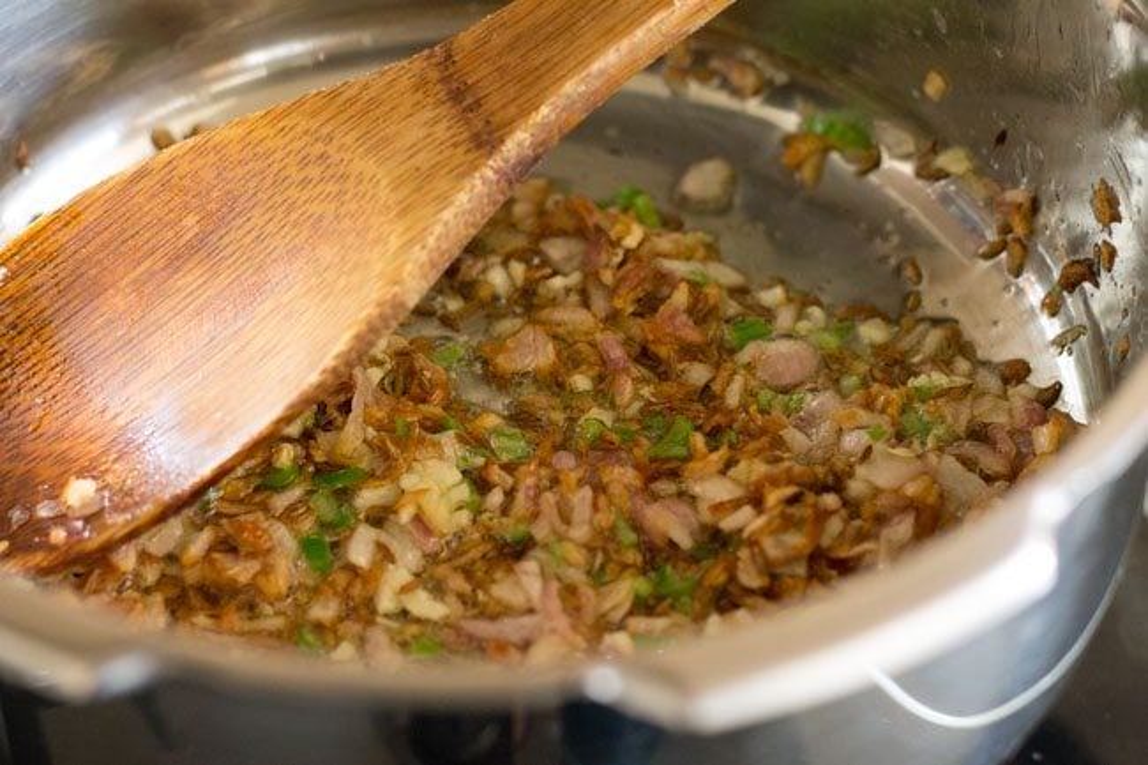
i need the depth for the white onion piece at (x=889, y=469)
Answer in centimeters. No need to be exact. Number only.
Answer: 36
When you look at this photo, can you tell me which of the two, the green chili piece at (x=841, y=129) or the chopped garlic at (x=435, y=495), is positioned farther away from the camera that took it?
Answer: green chili piece
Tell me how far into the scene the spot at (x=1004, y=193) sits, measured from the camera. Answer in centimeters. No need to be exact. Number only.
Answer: 41
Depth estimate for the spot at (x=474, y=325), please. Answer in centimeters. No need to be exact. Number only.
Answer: 40
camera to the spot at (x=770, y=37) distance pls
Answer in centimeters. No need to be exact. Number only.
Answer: 43
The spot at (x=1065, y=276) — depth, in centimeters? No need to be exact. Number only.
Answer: 39
